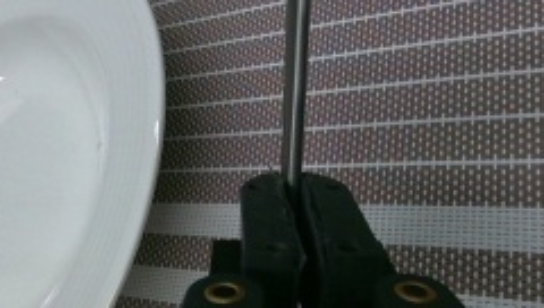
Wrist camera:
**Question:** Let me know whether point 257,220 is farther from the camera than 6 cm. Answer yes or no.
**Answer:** yes

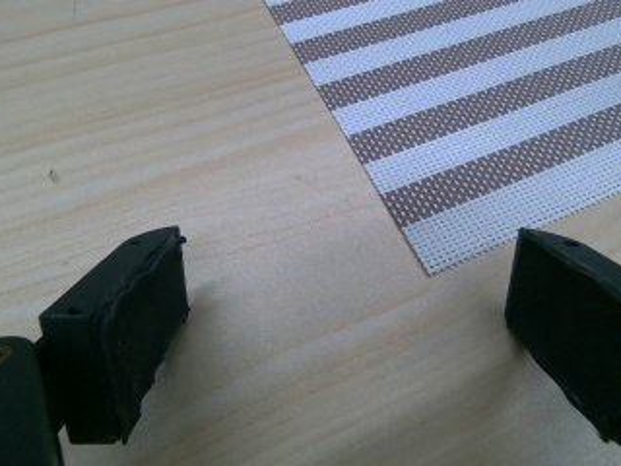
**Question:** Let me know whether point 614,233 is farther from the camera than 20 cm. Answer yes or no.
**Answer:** no

